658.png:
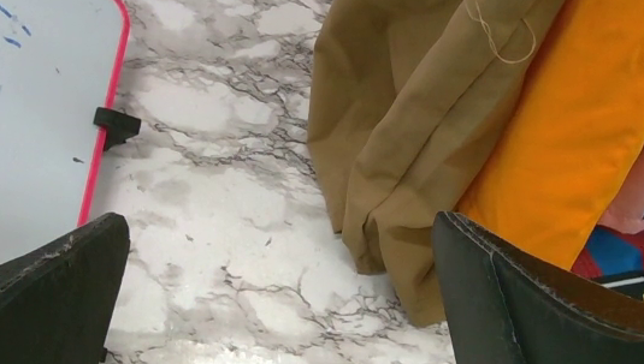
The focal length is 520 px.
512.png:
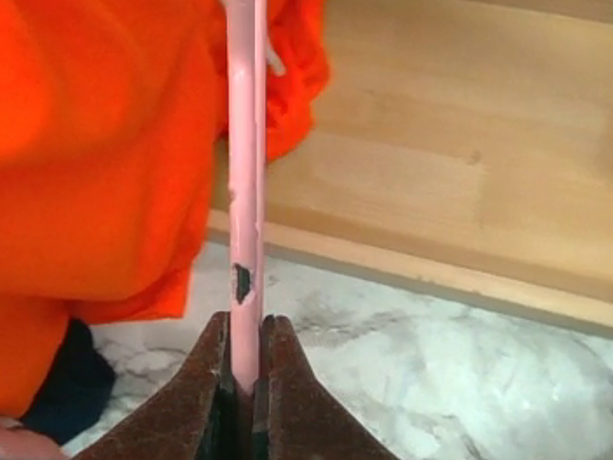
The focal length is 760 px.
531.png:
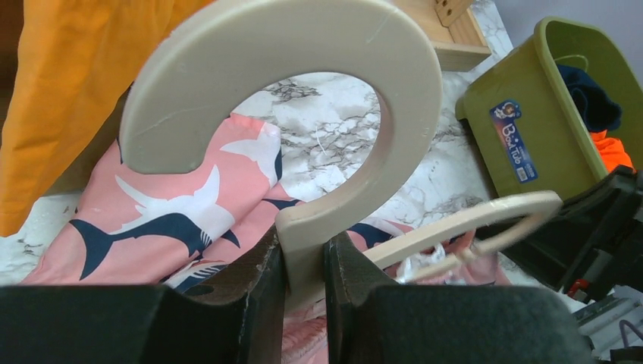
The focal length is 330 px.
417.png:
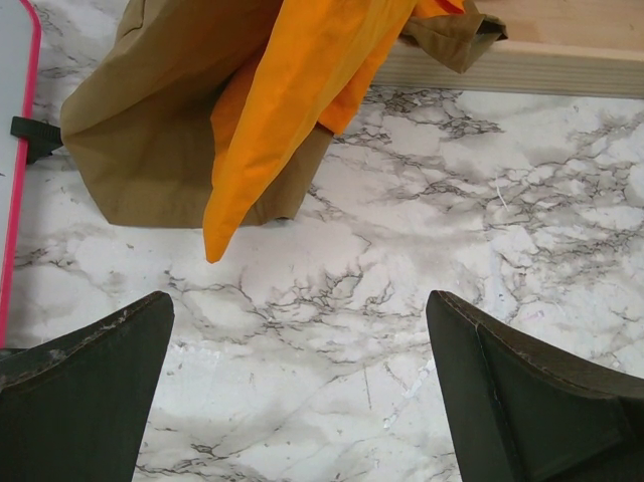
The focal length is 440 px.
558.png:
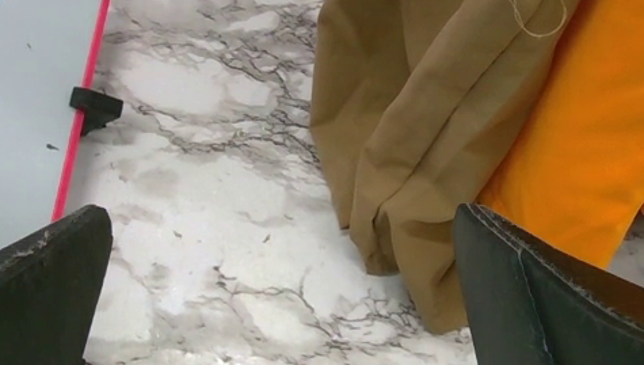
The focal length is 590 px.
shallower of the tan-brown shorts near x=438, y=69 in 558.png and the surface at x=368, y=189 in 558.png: the tan-brown shorts near x=438, y=69 in 558.png
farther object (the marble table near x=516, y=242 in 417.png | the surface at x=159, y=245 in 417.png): the marble table near x=516, y=242 in 417.png
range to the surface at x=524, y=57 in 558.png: 23.2 centimetres
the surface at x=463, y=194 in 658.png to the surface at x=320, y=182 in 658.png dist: 10.7 centimetres
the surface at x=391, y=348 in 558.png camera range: 34.7 centimetres
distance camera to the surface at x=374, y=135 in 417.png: 39.4 centimetres
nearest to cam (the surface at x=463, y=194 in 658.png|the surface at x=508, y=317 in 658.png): the surface at x=508, y=317 in 658.png
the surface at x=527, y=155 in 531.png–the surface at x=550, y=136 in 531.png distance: 4.1 centimetres
